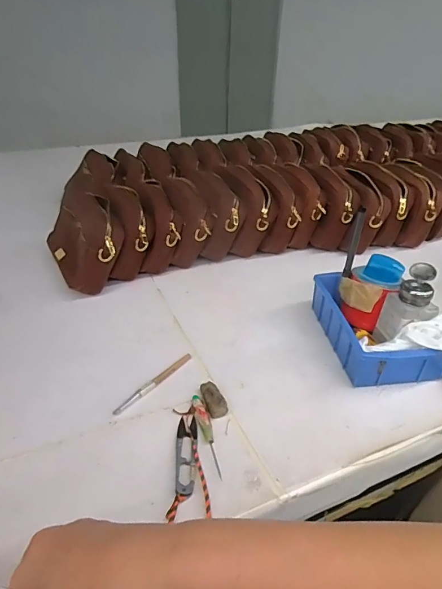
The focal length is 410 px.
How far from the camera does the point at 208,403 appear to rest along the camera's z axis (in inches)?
19.28

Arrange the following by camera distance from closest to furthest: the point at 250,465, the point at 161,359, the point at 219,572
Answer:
the point at 219,572 → the point at 250,465 → the point at 161,359

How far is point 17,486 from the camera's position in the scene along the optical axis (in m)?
0.424

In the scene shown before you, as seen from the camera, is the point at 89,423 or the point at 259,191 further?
the point at 259,191

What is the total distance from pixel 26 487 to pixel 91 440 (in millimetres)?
77

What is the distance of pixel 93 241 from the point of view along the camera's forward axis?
0.658 m

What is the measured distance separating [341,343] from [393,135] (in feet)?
2.596

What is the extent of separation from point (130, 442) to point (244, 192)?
0.490 m

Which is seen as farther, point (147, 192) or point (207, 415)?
point (147, 192)

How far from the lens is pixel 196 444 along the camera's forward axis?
0.448m

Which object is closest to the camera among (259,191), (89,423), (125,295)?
(89,423)

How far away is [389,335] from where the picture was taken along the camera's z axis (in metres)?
0.550

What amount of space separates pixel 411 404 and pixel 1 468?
1.556 feet

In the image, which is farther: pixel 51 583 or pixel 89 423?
pixel 89 423

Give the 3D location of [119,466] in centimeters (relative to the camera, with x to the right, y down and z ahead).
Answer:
(-10.8, 18.2, 43.0)

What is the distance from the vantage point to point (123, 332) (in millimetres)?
592

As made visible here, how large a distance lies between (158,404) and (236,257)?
0.393m

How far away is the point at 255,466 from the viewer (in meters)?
0.430

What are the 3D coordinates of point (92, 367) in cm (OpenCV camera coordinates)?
(-16.3, 9.3, 52.6)

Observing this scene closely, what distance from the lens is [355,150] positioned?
3.502 ft

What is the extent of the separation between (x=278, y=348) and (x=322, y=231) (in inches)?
12.60

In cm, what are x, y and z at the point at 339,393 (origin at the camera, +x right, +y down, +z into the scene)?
(15.1, 12.7, 51.6)

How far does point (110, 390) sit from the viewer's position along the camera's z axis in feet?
1.655
